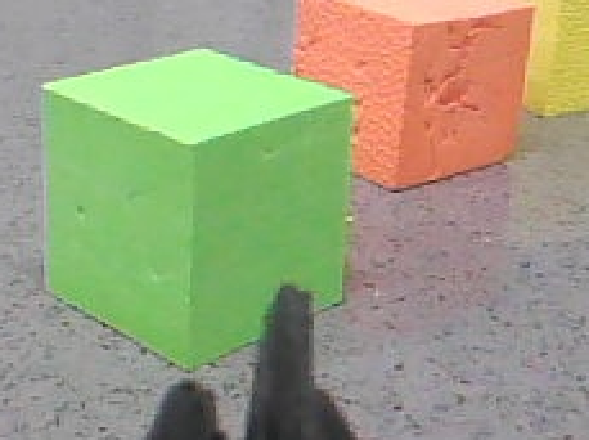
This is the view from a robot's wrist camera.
Determine whether the green cube at pixel (199, 163) is narrower than 51 mm. Answer yes or no. No.
How much distance separates the camera from the green cube at pixel (199, 163)? Roughly is fine. 300 mm.
The green cube at pixel (199, 163) and the orange cube at pixel (428, 52): distance? Roughly is fine. 148 mm.
